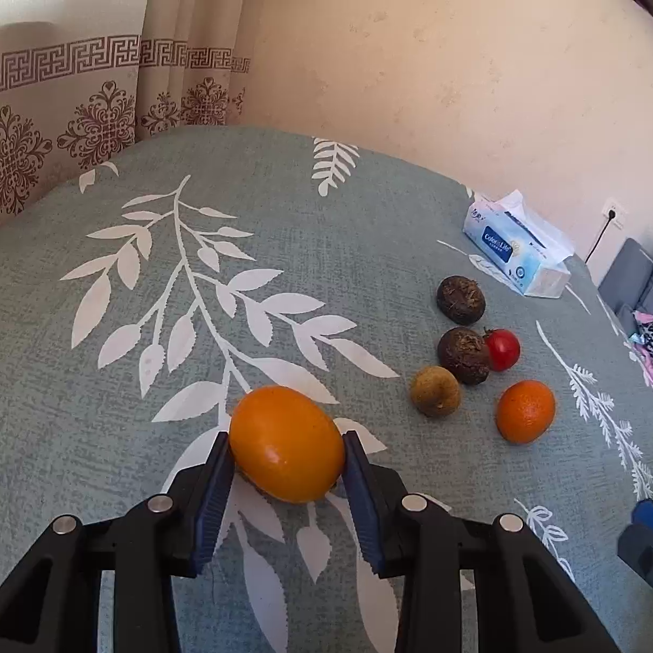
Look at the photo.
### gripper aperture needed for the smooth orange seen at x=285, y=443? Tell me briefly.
To fit around the smooth orange seen at x=285, y=443, the fingers should spread 4.2 cm.

